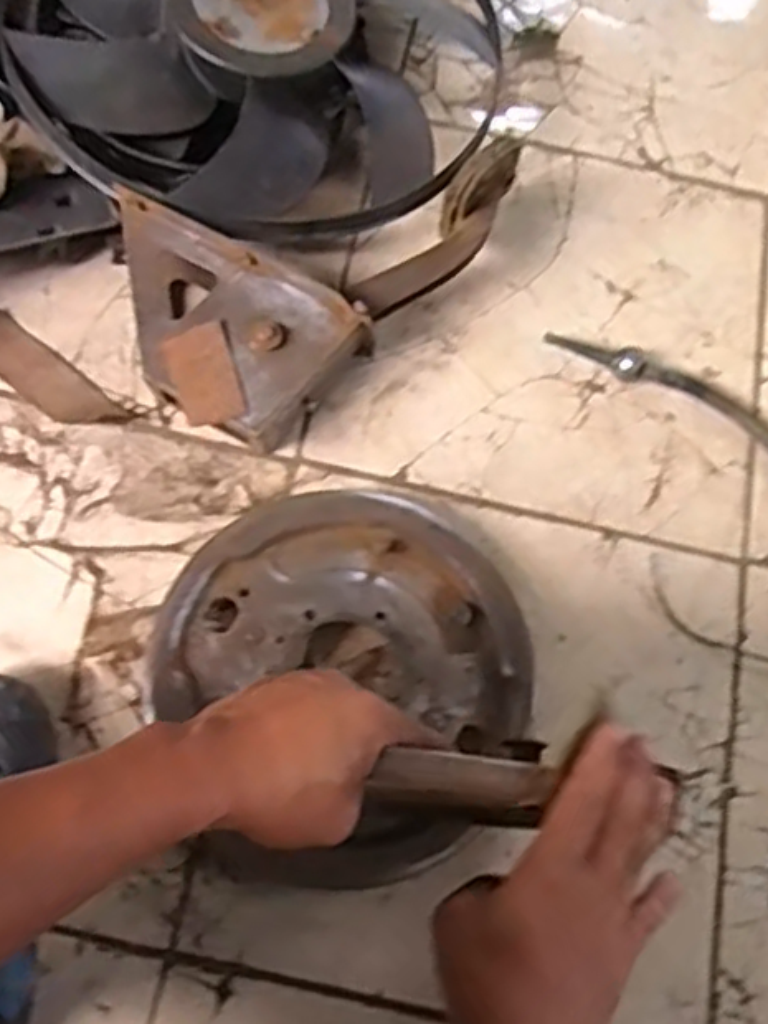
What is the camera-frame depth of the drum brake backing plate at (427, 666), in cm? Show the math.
Edge pixels: (340, 488), (340, 889)
Physical span parallel to the image plane ≈ 32.7 cm
Span in the image = 889 − 488 = 401 px
Focal length ≈ 960 px
Distance = focal length × physical span ÷ span in the image = 960 × 32.7 ÷ 401 = 78.3 cm
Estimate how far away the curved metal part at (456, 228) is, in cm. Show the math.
Edge pixels: (523, 145), (365, 312)
Physical span parallel to the image plane ≈ 20.3 cm
Span in the image = √((523 − 365)² + (312 − 145)²) = 230 px
Distance = focal length × physical span ÷ span in the image = 960 × 20.3 ÷ 230 = 84.7 cm
